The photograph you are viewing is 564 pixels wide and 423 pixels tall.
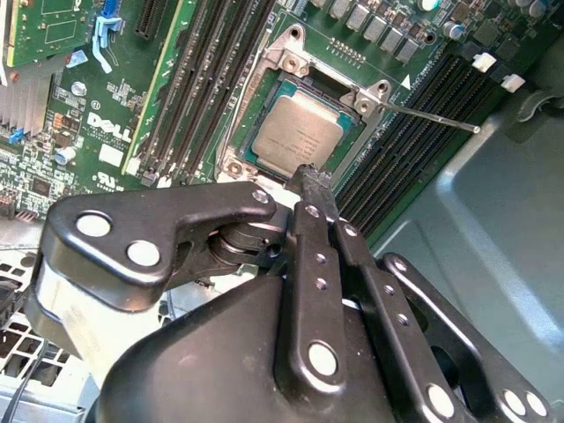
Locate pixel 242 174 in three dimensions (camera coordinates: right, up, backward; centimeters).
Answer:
(-2.4, 2.2, -21.8)

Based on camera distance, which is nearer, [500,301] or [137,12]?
[500,301]

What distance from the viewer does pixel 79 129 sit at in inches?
8.17

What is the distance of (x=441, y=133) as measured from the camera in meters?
0.21

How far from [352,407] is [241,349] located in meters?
0.02

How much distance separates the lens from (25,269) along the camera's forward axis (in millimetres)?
277

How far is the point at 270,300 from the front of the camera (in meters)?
0.08

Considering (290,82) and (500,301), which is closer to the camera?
(500,301)

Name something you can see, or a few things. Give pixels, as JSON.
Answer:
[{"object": "thin locking lever", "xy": [431, 116]}]

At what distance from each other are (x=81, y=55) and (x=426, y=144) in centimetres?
19.9

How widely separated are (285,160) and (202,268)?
11.7 cm

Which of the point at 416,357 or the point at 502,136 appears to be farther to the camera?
the point at 502,136

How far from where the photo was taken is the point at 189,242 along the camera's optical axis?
9.3cm

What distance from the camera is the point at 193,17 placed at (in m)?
0.17

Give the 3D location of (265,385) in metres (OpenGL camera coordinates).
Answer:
(-0.003, -0.031, -0.060)

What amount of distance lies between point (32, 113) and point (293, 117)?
145 mm

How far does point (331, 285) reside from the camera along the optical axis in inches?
3.34

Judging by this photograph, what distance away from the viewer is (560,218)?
0.14 metres
